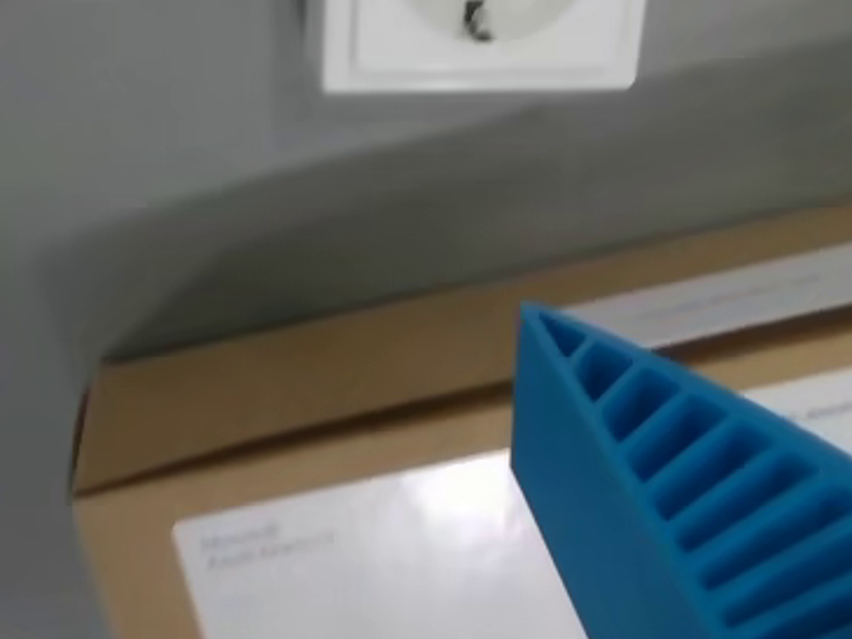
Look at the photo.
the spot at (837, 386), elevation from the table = 63 mm
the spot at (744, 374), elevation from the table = 63 mm
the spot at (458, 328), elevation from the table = 28 mm
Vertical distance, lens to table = 318 mm
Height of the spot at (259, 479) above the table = 62 mm
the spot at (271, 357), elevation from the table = 19 mm
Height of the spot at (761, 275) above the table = 38 mm
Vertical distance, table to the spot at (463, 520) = 63 mm
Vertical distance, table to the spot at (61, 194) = 0 mm
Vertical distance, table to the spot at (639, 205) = 0 mm
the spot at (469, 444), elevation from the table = 62 mm
